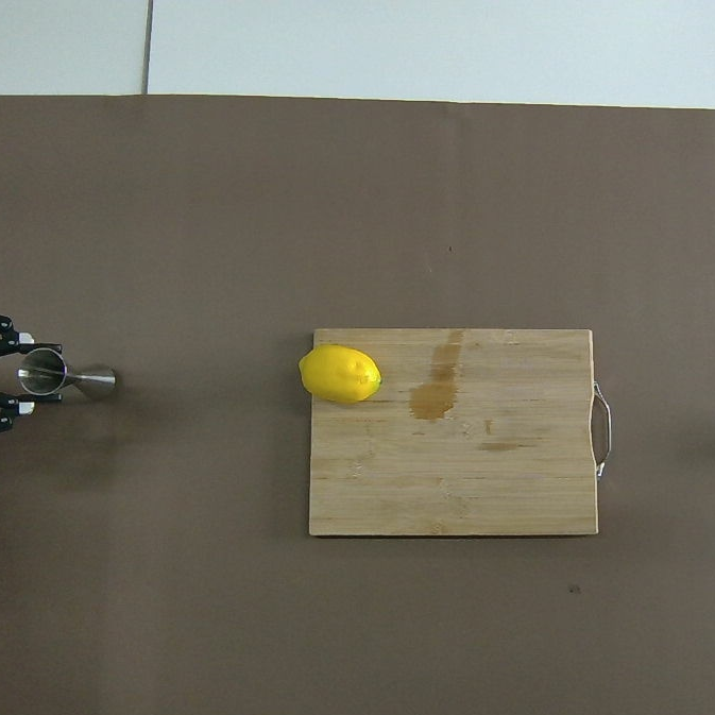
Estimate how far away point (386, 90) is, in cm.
93.1
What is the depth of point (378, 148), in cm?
92.5
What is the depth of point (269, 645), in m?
0.833
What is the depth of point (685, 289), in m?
0.898
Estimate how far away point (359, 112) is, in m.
0.928
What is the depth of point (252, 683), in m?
0.825
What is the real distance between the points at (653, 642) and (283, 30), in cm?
88.8
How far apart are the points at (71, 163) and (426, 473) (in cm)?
59.7
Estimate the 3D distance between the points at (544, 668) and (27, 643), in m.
0.587
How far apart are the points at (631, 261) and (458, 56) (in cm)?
34.9
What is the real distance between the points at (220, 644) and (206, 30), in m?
0.766
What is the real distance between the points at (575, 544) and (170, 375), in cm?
52.5
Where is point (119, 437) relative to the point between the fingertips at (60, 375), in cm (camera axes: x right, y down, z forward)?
2.2, 7.2, 9.0
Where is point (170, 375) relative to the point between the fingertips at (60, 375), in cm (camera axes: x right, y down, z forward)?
7.3, -0.1, 11.4
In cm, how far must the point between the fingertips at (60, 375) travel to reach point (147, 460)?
14.5
